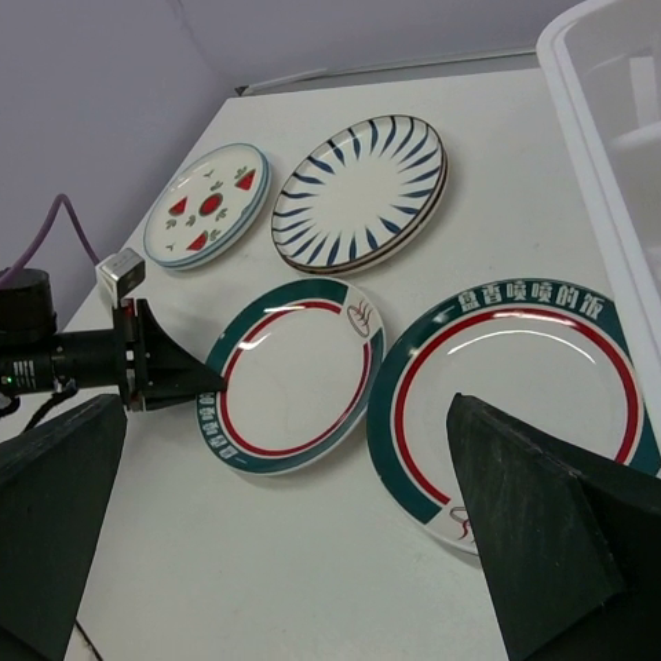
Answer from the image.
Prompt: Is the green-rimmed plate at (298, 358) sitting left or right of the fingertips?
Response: Right, as far as I can tell.

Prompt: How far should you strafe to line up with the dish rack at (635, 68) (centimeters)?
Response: It's 23.4cm right.

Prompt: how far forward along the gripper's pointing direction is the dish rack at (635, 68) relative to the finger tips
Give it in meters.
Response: Approx. 0.287m.

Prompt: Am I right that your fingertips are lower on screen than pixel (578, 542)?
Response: No.

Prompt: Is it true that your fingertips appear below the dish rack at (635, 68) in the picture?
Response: Yes.

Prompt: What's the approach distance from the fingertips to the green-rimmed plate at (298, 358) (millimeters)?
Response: Approx. 236mm.

